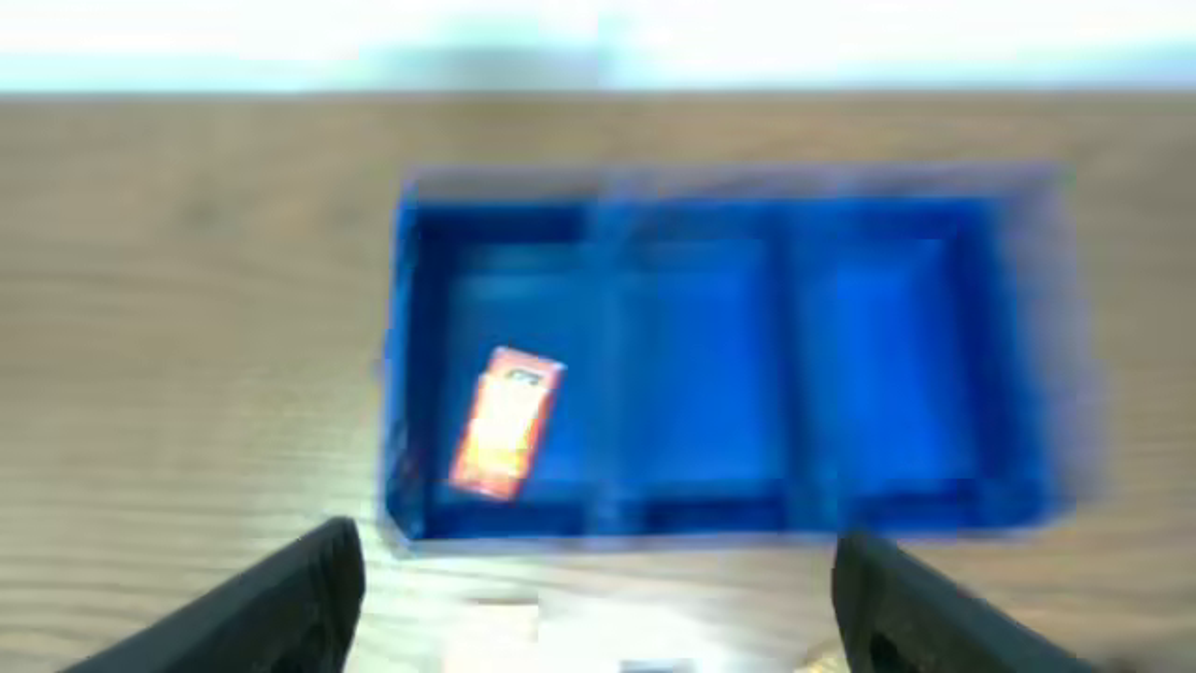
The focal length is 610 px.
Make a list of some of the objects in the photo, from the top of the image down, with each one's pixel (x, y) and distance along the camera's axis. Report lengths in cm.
1. beige object: [193, 292], 35.1 cm
2. blue divided bin: [770, 348], 34.1 cm
3. orange and white packet: [514, 395], 29.1 cm

